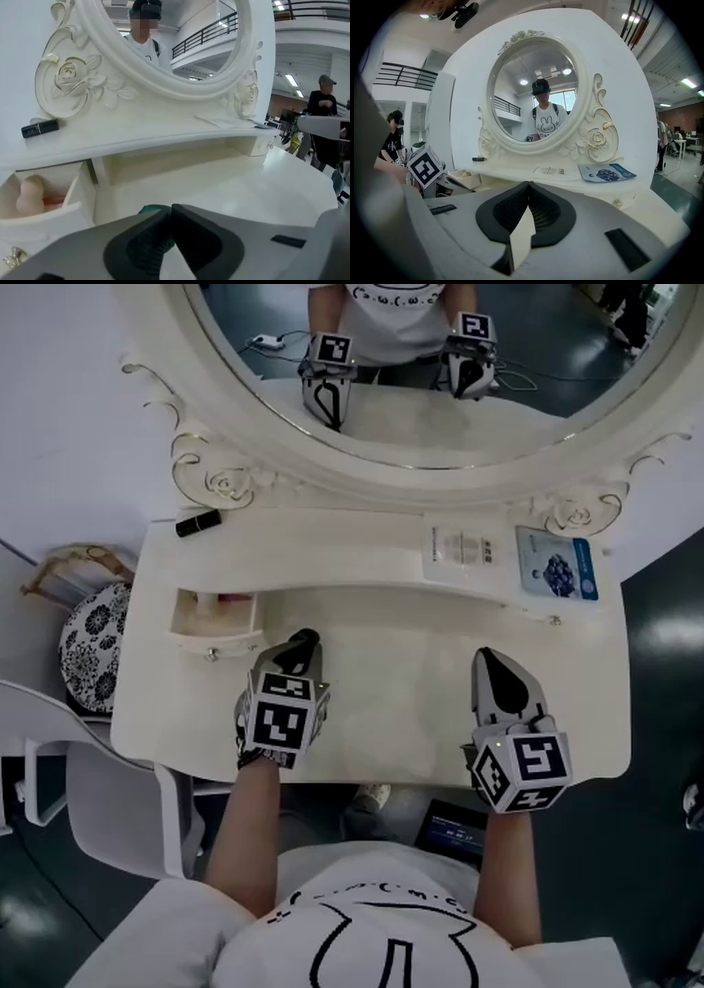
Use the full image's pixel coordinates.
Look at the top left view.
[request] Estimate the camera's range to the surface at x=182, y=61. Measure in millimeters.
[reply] 4755 mm.
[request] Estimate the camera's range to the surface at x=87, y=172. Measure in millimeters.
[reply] 127 mm.
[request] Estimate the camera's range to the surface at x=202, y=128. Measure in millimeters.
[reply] 211 mm.
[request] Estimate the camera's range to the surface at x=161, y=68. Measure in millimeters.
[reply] 212 mm.
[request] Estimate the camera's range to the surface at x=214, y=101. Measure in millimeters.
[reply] 310 mm.
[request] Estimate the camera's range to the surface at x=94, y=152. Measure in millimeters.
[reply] 105 mm.
